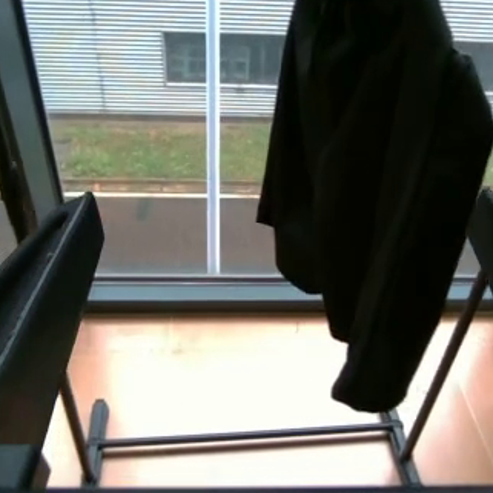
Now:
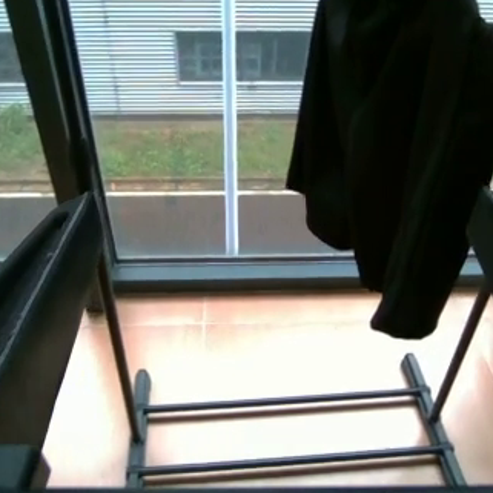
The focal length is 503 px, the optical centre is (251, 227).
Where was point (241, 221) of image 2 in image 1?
[223, 232]
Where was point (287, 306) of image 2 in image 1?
[268, 329]
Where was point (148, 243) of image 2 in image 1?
[119, 259]
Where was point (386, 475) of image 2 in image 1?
out of view
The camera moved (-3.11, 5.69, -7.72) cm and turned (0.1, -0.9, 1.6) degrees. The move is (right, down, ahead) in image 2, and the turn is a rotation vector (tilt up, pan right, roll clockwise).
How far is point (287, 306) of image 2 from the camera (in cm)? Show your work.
Match in image 1: (268, 329)
Lens distortion: small
Corrected for the turn = (268, 329) rotated by (-0.1, 0.9, -1.6) degrees = (279, 329)
Parallax in y = 329 − 306 = 23 px
Pixels from centre = 329 − 227 = 102 px
Depth = (focal length × move down − pixels from centre × move ahead) / parallax = (503 × 5.69 − 102 × (-7.72)) / 23 = (2862.07 − (-787.44)) / 23 = 3649.51 / 23 = 158.7 cm
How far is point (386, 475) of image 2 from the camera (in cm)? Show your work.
Match in image 1: out of view, so can't triangulate
Estimated depth ≈ 116.1 cm
